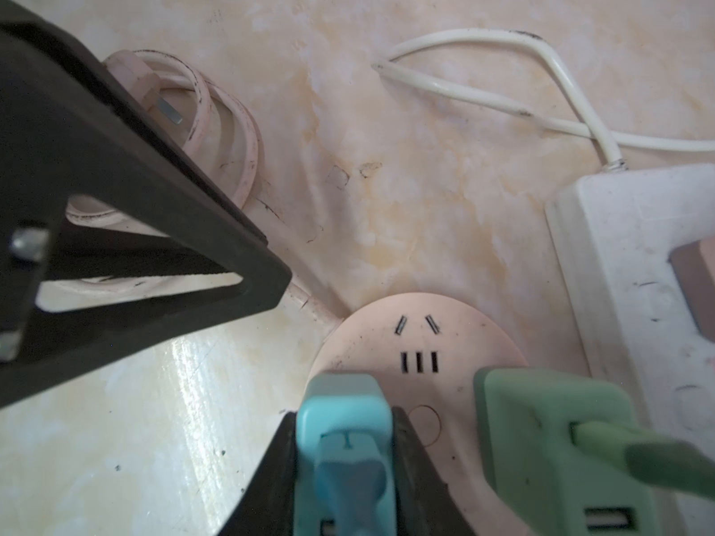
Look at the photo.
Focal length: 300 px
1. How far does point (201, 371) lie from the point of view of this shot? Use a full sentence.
Measured from the camera, point (201, 371) is 146mm away.
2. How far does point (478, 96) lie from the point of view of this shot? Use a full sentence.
Measured from the camera, point (478, 96) is 183mm away.
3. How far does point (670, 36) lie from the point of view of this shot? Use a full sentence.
Measured from the camera, point (670, 36) is 212mm away.
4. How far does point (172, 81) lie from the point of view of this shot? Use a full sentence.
Measured from the camera, point (172, 81) is 167mm away.
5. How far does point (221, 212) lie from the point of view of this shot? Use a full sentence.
Measured from the camera, point (221, 212) is 76mm away.
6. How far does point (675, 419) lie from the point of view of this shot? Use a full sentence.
Measured from the camera, point (675, 419) is 132mm away.
